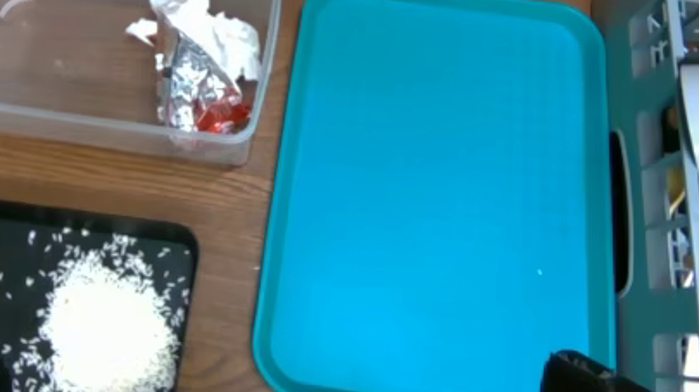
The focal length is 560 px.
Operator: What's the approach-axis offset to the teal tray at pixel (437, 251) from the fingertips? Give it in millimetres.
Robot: 352 millimetres
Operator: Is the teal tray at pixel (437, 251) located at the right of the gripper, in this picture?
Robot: yes
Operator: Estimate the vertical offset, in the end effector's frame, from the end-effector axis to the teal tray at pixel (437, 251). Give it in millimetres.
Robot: down: 214 millimetres
